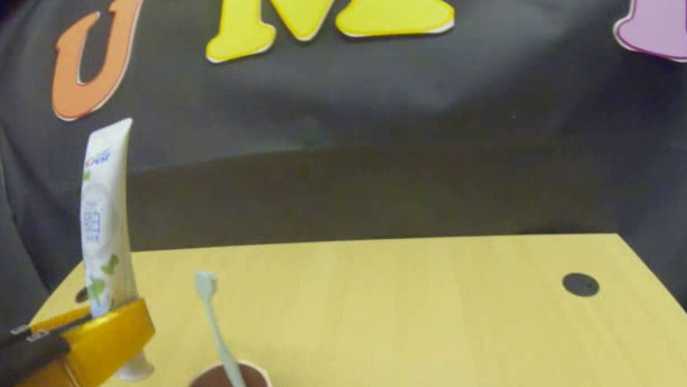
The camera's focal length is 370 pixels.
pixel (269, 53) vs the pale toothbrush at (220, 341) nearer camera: The pale toothbrush at (220, 341).
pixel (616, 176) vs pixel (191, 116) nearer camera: Pixel (616, 176).
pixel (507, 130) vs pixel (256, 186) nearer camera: Pixel (507, 130).
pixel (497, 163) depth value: 478 millimeters.
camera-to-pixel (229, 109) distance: 531 millimeters.
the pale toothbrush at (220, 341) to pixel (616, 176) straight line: 566 millimeters.
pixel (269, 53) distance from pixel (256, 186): 237 millimeters.
